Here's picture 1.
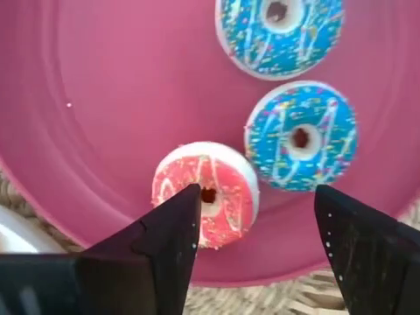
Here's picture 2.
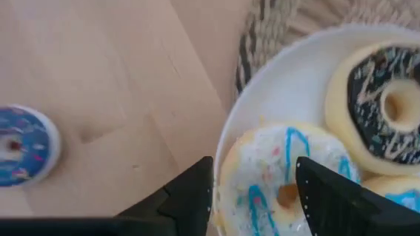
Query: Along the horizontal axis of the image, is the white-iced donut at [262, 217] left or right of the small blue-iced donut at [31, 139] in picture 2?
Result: right
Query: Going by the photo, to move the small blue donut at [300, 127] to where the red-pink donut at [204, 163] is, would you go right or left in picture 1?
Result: left
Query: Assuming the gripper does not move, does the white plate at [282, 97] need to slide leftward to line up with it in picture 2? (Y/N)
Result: Y
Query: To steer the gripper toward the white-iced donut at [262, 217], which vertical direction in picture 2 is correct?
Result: down
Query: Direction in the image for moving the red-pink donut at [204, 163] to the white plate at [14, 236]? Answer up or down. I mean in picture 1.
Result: down
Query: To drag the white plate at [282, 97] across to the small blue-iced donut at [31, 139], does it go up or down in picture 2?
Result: down
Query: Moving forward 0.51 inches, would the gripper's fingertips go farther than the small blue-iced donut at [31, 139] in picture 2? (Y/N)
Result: N
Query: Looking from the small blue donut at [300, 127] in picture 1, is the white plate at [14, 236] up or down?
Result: down
